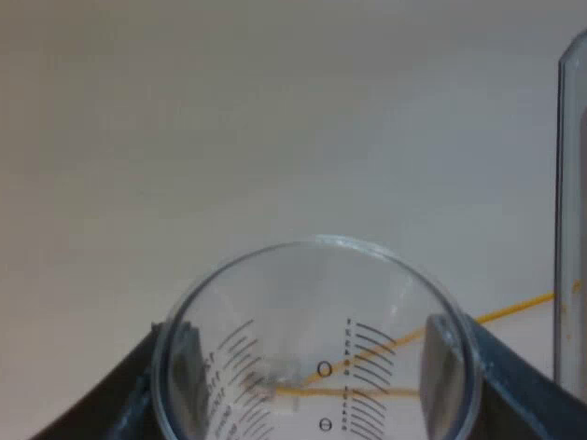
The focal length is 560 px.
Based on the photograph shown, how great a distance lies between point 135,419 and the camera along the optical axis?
79 millimetres

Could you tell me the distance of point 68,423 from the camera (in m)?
0.078

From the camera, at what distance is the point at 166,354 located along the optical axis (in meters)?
0.097

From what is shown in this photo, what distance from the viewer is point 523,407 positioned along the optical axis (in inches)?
3.07

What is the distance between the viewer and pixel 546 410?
0.253ft

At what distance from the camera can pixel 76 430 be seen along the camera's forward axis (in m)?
0.076

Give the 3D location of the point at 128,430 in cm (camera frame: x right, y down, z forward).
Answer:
(-2.2, 2.8, 7.6)

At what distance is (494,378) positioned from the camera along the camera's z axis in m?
0.087

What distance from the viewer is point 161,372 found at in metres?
0.092

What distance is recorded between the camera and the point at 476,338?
0.099 meters
